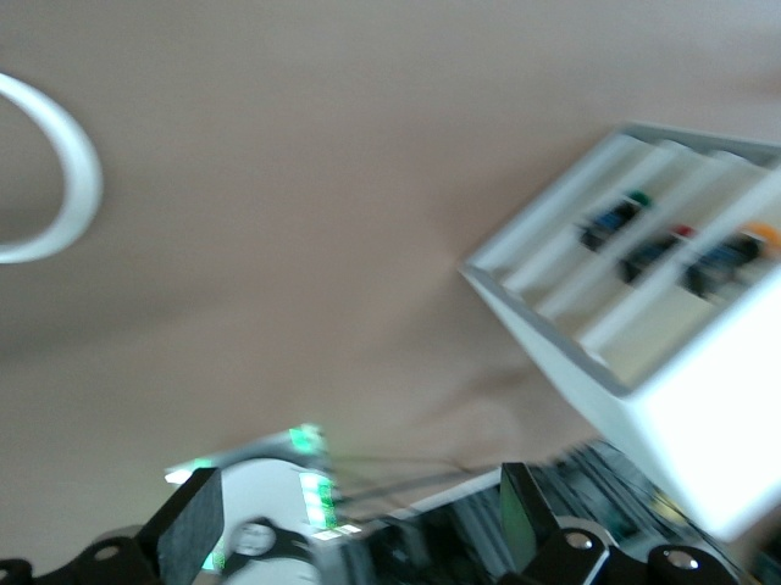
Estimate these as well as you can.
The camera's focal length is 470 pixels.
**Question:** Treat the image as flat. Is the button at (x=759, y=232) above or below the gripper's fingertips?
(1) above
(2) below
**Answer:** 1

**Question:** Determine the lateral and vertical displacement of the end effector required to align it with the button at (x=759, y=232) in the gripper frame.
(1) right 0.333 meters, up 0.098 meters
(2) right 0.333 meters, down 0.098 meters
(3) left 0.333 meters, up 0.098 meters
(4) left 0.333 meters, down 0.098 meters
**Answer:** 1

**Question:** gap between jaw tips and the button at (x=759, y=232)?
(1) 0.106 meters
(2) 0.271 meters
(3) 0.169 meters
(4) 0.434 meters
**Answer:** 4

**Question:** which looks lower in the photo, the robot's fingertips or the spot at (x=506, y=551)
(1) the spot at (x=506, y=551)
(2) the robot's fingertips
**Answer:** 1

